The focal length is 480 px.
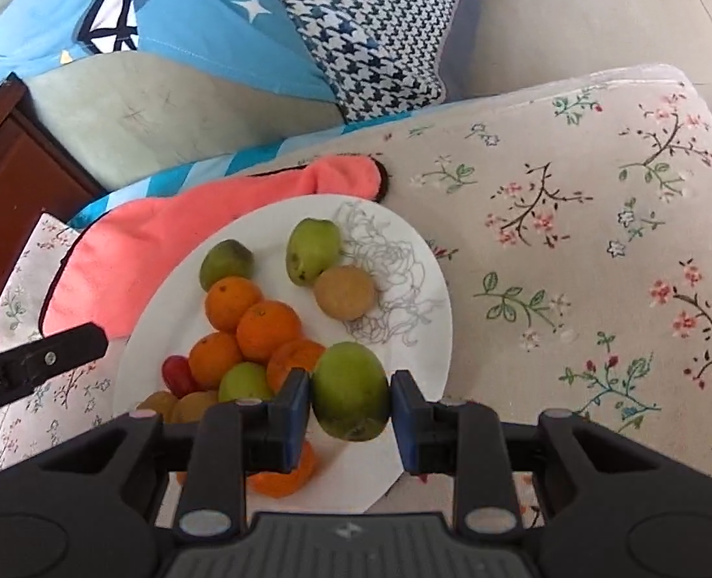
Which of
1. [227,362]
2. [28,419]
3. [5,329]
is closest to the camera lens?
[227,362]

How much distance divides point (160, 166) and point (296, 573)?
0.490m

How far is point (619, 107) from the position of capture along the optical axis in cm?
24.3

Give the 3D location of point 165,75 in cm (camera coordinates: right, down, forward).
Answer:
(-15.8, -17.6, 35.2)

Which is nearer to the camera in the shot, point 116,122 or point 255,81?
point 255,81

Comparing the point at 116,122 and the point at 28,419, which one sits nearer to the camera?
the point at 28,419

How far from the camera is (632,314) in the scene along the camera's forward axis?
18.7 centimetres

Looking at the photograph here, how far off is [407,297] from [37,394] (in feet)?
1.085

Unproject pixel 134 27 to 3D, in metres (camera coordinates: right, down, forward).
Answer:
(-0.172, -0.202, 0.309)

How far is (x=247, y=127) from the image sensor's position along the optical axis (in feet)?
1.282

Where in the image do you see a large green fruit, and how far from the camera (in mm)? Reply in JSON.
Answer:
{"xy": [351, 389], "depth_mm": 130}

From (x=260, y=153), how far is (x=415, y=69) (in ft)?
0.703

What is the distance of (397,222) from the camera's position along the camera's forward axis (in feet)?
0.819

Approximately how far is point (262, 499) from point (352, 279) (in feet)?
0.363

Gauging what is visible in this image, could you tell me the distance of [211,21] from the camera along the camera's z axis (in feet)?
0.984

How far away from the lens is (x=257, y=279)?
28.3cm

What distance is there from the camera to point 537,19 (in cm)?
87.6

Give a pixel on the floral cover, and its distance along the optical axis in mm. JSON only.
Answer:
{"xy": [582, 233], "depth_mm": 218}

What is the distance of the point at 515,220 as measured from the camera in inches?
9.46
